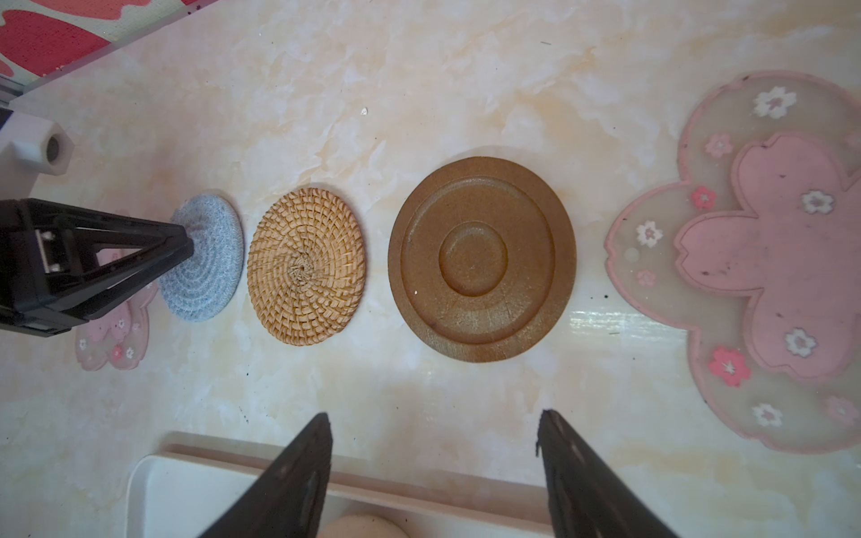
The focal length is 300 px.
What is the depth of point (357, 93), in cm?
22.5
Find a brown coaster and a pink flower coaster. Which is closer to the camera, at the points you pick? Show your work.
Brown coaster: at (482, 251), depth ≈ 17.3 cm
Pink flower coaster: at (733, 249), depth ≈ 14.0 cm
Compare the depths: 14.0 < 17.3
Closer: pink flower coaster
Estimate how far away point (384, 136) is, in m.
0.213
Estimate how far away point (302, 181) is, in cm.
23.5
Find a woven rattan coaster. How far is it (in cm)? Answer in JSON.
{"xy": [306, 256], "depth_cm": 22.1}
